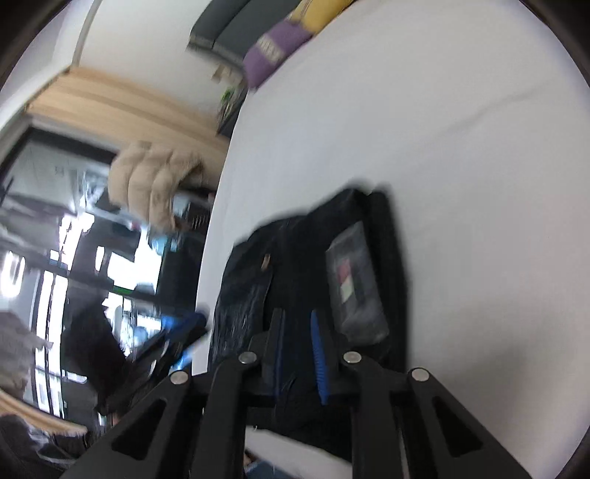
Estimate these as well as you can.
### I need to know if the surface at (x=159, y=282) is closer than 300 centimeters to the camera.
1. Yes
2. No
1.

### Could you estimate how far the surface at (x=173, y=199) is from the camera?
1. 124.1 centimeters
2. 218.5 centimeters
1.

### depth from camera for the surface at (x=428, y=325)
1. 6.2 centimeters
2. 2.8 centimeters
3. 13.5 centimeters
3.

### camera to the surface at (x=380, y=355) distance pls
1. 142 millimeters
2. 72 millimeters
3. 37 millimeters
1.

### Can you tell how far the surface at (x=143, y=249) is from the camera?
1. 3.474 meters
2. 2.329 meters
2.

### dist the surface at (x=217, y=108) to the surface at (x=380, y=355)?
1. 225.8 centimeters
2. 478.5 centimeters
1.

